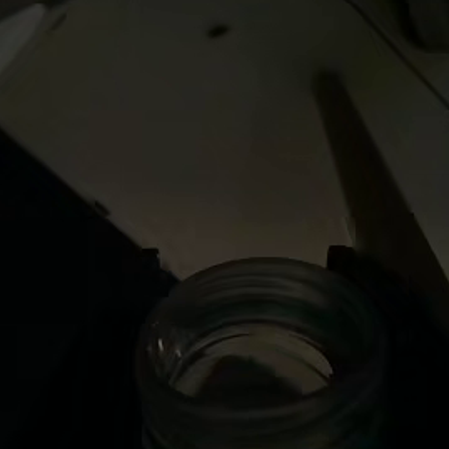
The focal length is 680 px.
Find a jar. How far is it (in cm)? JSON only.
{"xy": [267, 439], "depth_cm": 7.1}
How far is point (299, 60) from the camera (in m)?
0.597
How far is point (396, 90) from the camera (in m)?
0.594
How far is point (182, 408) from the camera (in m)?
0.073
